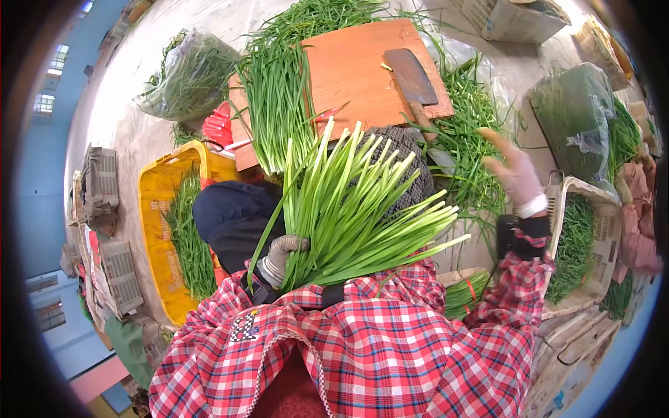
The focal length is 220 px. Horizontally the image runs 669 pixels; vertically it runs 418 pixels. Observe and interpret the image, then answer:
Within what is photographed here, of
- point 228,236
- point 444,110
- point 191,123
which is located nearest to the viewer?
point 228,236

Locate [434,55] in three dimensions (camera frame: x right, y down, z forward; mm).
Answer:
(309, -507, 541)

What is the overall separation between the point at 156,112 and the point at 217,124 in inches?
16.18

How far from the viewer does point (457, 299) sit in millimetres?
698

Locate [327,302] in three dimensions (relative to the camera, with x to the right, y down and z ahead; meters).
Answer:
(-0.022, 0.133, 0.276)

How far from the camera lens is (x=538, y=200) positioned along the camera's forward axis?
20.3 centimetres

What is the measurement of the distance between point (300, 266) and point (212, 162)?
1.578 feet

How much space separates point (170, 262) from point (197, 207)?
1.973 feet

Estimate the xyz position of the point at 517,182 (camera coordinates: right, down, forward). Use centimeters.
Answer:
(24.2, -3.4, 22.3)

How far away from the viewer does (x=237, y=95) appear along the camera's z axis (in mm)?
545

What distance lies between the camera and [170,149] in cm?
98.7

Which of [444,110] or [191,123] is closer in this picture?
[444,110]

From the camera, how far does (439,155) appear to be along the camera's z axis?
21.72 inches

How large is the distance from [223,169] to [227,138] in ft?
0.646

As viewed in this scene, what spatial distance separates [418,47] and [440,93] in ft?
0.532

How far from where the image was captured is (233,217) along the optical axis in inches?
16.79

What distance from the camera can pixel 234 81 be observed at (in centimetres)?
53.6

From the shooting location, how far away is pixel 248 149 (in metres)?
0.536

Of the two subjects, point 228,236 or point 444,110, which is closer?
point 228,236

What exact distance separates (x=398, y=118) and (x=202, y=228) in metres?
0.536

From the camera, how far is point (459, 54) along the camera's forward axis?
53.3cm

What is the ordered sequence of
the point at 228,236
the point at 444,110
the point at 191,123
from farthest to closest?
1. the point at 191,123
2. the point at 444,110
3. the point at 228,236
